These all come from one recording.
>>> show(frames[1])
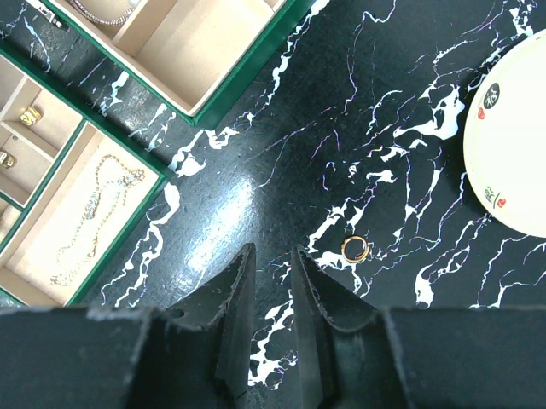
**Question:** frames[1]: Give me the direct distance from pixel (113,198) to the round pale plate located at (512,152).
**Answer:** 30.9 centimeters

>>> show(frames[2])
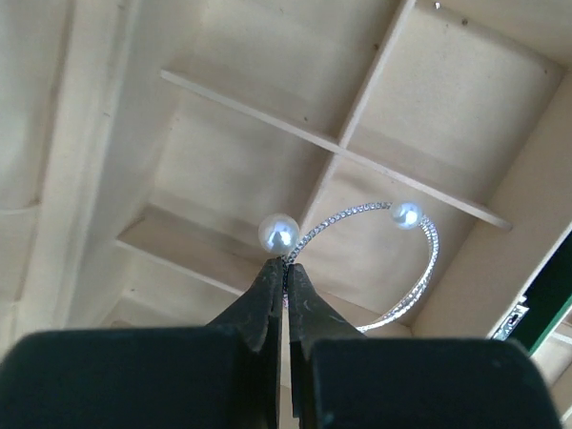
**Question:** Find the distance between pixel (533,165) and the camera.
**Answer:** 15.8 centimeters

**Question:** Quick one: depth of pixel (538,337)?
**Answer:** 18.1 centimeters

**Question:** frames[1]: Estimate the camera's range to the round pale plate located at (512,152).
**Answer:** 25.2 centimeters

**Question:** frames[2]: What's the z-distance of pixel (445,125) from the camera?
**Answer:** 17.2 centimeters

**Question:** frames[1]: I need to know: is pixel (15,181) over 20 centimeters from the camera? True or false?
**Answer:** true

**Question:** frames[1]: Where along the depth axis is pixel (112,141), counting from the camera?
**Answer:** 25.1 centimeters

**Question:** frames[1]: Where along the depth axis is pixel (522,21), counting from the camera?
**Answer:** 23.9 centimeters

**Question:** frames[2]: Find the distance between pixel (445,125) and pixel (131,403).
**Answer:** 17.7 centimeters

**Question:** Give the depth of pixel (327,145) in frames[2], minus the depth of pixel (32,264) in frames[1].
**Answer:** -11.9 centimeters

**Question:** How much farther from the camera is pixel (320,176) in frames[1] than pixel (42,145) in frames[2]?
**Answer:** 12.4 centimeters

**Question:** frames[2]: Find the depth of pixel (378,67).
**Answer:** 14.1 centimeters

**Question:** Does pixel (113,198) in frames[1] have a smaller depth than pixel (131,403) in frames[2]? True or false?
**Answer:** false

